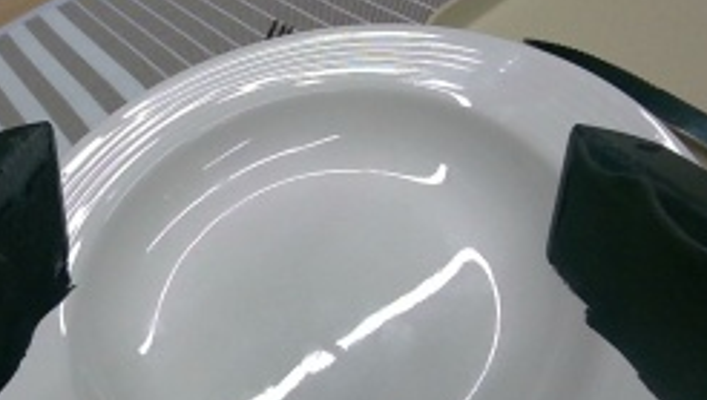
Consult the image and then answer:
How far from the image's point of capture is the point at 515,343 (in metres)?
0.179

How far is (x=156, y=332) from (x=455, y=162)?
0.371 feet

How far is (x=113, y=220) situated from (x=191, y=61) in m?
0.126

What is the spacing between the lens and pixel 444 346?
0.183 metres

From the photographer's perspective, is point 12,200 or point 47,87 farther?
point 47,87

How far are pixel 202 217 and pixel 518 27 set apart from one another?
160 millimetres

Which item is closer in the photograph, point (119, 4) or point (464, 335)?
point (464, 335)

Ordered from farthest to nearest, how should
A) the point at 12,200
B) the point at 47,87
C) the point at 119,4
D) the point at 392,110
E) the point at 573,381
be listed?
the point at 119,4
the point at 47,87
the point at 392,110
the point at 573,381
the point at 12,200

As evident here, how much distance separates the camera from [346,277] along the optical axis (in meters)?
0.203

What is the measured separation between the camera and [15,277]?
0.079 meters

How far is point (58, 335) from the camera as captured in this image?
0.580 feet

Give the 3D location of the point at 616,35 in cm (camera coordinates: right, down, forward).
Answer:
(10.5, -6.6, 26.7)

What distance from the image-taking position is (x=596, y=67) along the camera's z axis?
0.829 ft

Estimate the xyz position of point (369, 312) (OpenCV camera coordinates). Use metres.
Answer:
(0.004, 0.034, 0.194)

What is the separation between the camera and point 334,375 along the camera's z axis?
0.182 metres

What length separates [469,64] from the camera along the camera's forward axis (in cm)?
22.2

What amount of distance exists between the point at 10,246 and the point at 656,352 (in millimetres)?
85

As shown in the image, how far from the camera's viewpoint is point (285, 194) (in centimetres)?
22.7

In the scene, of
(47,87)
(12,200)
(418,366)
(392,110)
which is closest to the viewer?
(12,200)

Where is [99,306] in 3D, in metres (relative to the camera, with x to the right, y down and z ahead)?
(-0.081, 0.034, 0.190)

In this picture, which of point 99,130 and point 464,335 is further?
point 99,130

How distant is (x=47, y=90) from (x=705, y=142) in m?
0.291

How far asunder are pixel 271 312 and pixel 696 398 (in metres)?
0.136
